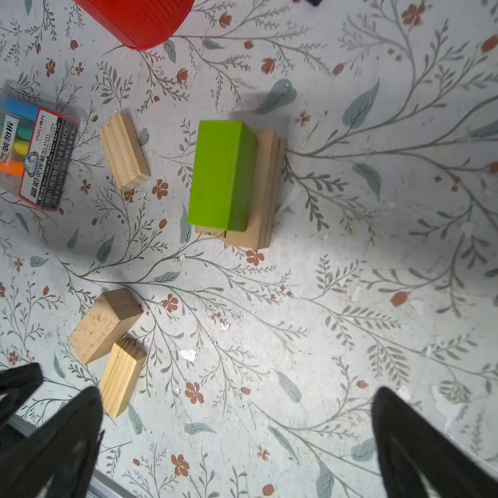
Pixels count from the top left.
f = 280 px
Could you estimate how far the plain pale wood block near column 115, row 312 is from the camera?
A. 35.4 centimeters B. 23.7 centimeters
B

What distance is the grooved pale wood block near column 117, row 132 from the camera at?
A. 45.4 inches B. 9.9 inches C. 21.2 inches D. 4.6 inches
B

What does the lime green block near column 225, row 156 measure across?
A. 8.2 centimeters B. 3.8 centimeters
B

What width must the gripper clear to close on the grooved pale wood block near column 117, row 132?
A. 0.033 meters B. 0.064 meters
A

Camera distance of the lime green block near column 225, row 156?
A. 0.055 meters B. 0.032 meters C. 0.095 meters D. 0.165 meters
D

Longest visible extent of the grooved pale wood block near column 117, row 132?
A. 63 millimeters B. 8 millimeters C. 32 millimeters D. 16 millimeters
A

